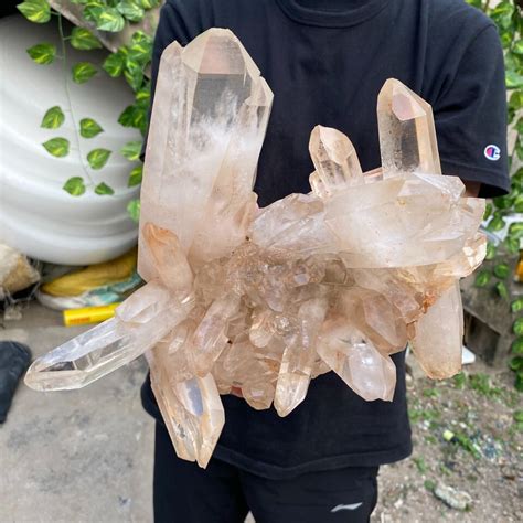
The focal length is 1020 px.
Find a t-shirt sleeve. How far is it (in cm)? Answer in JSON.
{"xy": [476, 118], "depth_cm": 120.9}
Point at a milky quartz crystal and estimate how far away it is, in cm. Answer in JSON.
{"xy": [277, 257], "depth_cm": 103.9}
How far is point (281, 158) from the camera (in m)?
1.241
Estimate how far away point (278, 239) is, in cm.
101.9
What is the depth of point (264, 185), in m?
1.251
